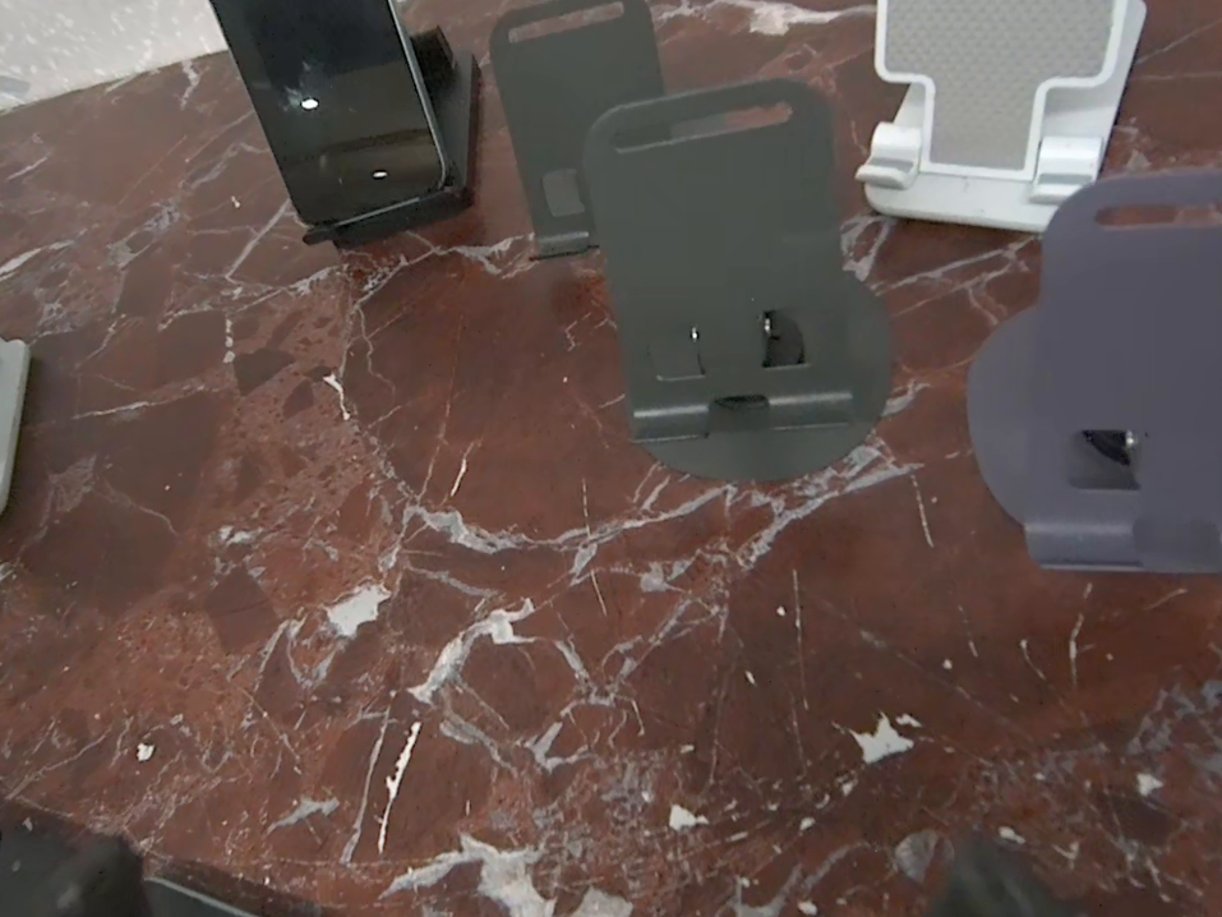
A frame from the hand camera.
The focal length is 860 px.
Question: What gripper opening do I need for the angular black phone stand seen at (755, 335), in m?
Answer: I'd say 0.058 m.

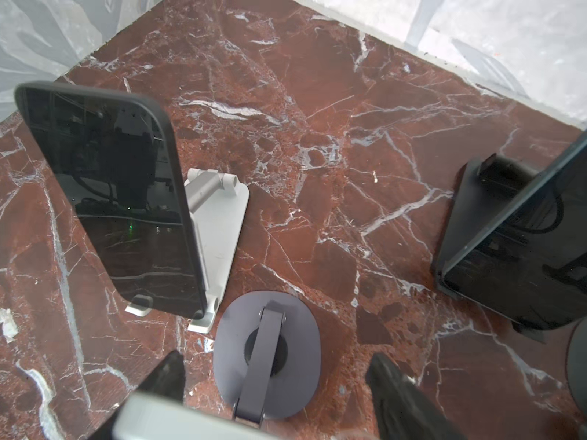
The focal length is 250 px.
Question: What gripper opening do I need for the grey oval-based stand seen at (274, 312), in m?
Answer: I'd say 0.083 m.

